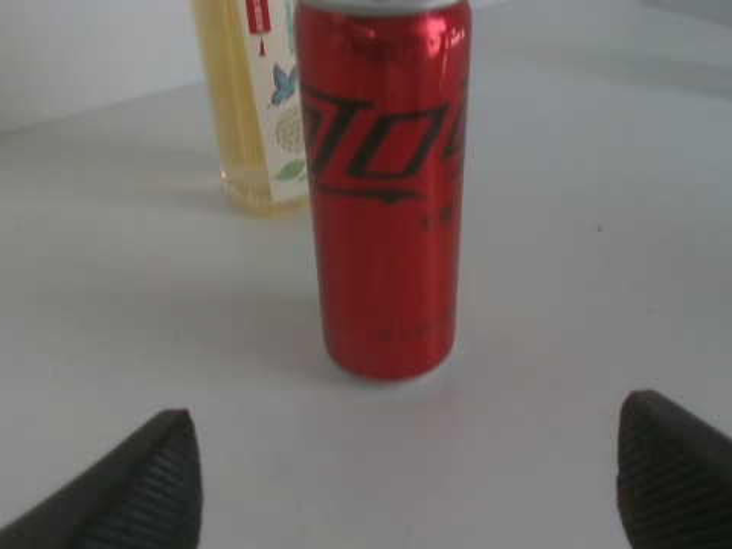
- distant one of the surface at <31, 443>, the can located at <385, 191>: the surface at <31, 443>
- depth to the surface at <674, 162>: 43.5 centimeters
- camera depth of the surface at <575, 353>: 28.5 centimeters
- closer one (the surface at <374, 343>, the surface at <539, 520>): the surface at <539, 520>
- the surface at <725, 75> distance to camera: 57.0 centimeters
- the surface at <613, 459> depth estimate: 23.8 centimeters
